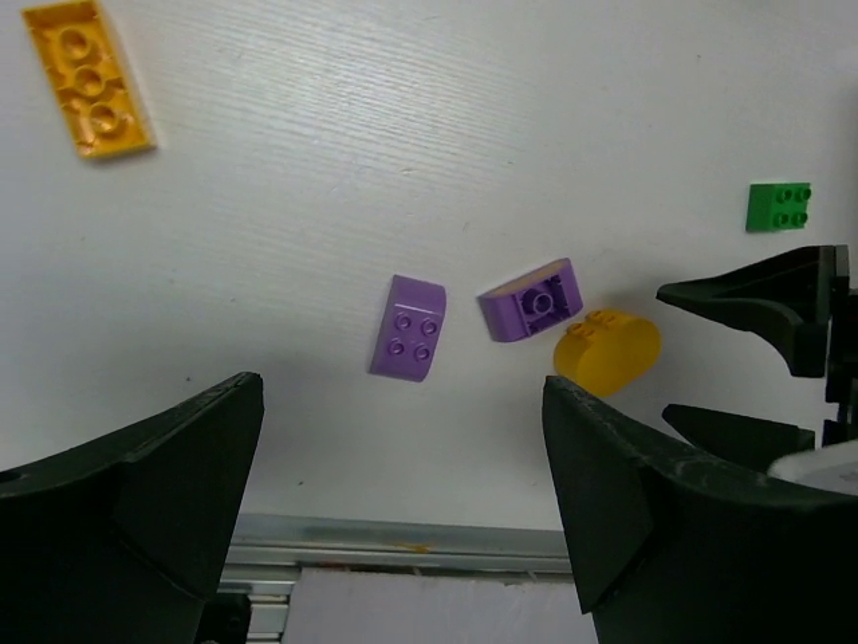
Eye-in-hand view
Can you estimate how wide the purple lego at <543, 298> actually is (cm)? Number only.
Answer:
3.6
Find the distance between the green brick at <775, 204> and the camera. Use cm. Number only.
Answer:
35.4
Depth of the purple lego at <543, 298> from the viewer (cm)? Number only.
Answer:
32.8
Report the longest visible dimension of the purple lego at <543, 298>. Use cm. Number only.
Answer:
6.1
